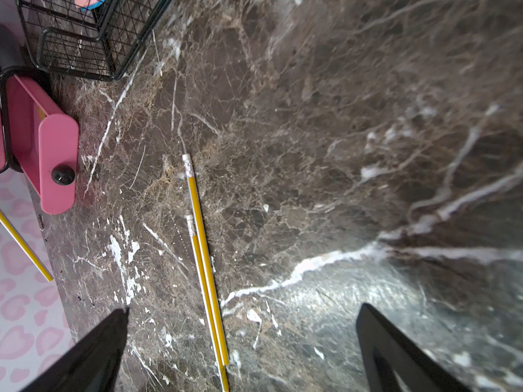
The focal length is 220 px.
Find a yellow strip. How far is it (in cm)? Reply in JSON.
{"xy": [190, 180], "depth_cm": 19.7}
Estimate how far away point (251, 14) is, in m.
0.142
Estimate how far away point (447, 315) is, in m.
0.107
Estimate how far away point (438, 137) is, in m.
0.098
